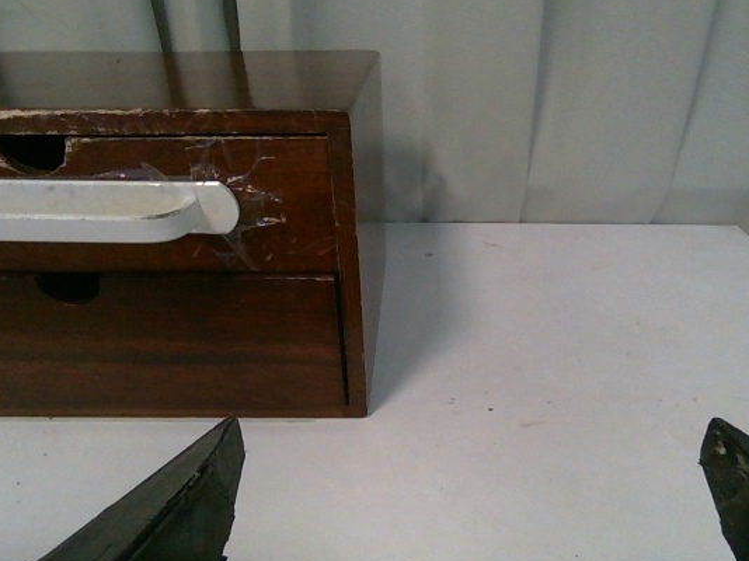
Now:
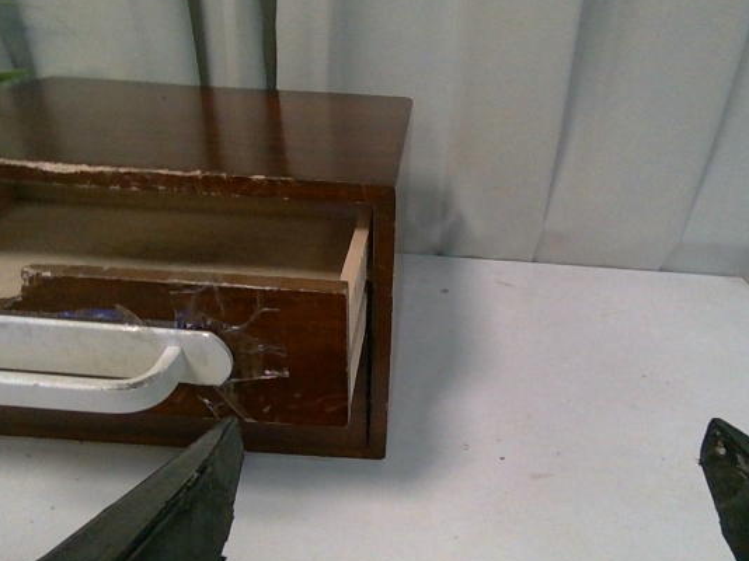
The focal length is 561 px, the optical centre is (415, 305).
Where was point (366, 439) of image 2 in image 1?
[345, 396]
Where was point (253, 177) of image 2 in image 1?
[197, 111]
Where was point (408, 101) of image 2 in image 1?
[374, 53]
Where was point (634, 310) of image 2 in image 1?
[626, 262]
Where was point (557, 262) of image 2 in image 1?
[545, 221]
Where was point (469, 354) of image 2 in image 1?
[455, 312]
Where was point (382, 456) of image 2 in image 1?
[363, 415]
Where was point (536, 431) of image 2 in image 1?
[526, 381]
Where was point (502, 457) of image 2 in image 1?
[491, 409]
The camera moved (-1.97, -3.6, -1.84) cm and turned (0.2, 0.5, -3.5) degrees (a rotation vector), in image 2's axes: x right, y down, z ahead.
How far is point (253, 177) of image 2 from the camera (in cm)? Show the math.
Same point in image 1: (197, 111)
Lens distortion: small
Without the rotation = (197, 111) rotated by (-0.2, -0.5, 3.5) degrees = (204, 99)
Shift in y = 99 - 177 = -78 px
Pixels from centre = 99 - 305 = -206 px
Depth = (focal length * move down - pixels from centre * move ahead) / shift = (561 * (-3.6) - (-206) * (-1.84)) / (-78) = (-2019.6 - 379.04) / (-78) = -2398.64 / (-78) = 30.8 cm
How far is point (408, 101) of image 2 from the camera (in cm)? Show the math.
Same point in image 1: (374, 53)
Lens distortion: small
Without the rotation = (374, 53) rotated by (-0.2, -0.5, 3.5) degrees = (385, 53)
Shift in y = 53 - 101 = -48 px
Pixels from centre = 53 - 305 = -252 px
Depth = (focal length * move down - pixels from centre * move ahead) / shift = (561 * (-3.6) - (-252) * (-1.84)) / (-48) = (-2019.6 - 463.68) / (-48) = -2483.28 / (-48) = 51.7 cm
